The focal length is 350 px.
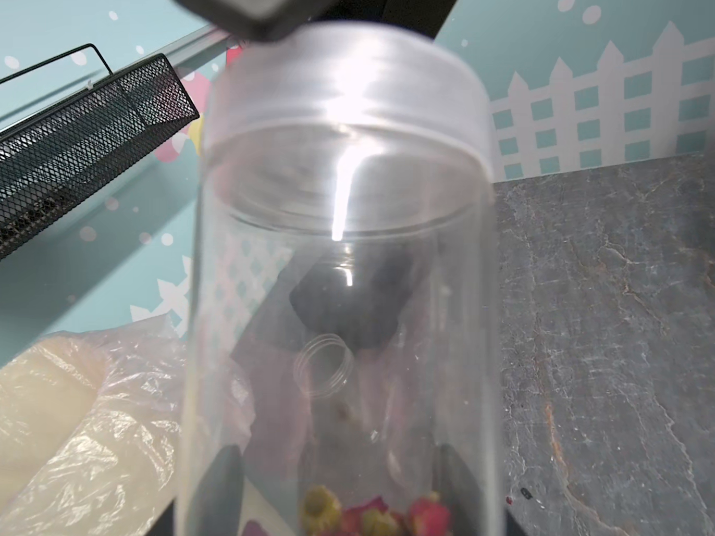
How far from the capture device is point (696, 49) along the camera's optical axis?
1.594ft

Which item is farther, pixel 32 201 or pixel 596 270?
pixel 596 270

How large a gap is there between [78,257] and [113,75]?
0.866ft

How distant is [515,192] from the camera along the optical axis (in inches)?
24.46

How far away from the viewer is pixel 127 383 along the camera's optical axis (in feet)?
0.590

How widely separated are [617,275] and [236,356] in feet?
1.584

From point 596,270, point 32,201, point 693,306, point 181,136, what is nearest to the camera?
point 32,201

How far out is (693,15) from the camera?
46.7 cm

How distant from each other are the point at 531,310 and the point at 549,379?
0.298 feet

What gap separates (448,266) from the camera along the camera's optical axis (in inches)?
3.19

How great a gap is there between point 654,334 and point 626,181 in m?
0.266

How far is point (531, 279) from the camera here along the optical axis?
1.534 ft

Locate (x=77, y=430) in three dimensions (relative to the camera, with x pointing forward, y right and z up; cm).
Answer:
(15.8, -13.4, -7.3)

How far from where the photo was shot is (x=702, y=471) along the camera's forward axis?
0.273 metres

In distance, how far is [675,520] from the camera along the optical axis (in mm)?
260

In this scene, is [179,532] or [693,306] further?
[693,306]

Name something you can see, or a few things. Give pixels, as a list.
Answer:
- clear jar [344,288]

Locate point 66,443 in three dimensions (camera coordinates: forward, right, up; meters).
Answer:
(0.154, -0.136, -0.076)
